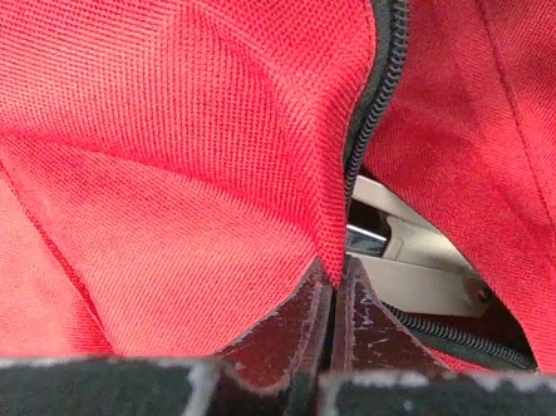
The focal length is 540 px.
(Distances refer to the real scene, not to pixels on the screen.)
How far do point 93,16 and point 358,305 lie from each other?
0.096 meters

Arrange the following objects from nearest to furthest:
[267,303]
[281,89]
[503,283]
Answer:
[281,89] < [503,283] < [267,303]

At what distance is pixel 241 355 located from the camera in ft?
0.270

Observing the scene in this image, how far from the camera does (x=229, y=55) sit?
5.33 inches

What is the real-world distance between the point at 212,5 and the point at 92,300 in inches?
5.03

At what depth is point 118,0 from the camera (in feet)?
0.453

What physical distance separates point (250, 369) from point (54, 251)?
0.156m

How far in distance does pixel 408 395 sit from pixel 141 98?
12.4cm

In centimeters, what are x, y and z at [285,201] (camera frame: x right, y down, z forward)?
(0.3, -0.2, 15.4)

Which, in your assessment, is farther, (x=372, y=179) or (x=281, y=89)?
(x=372, y=179)

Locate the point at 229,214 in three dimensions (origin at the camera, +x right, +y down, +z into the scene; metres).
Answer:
(-0.015, 0.002, 0.185)

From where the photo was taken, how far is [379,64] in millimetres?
128

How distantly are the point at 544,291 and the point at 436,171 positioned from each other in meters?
0.054

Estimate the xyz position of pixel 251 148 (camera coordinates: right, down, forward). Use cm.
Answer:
(-0.6, -1.6, 14.5)

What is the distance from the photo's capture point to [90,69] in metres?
0.143

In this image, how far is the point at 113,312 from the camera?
0.211m

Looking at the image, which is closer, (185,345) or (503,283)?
(503,283)

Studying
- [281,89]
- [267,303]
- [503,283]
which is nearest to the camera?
[281,89]

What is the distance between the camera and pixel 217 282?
19.3 centimetres

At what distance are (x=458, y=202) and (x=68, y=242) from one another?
0.138m

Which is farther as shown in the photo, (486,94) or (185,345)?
(185,345)

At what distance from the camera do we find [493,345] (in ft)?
0.557

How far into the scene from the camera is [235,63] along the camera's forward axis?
0.136 metres
